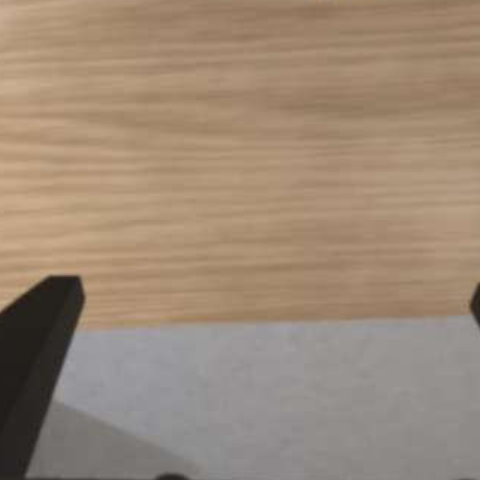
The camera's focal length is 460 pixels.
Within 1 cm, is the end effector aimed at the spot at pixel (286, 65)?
no
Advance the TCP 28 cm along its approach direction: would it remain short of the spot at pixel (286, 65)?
no
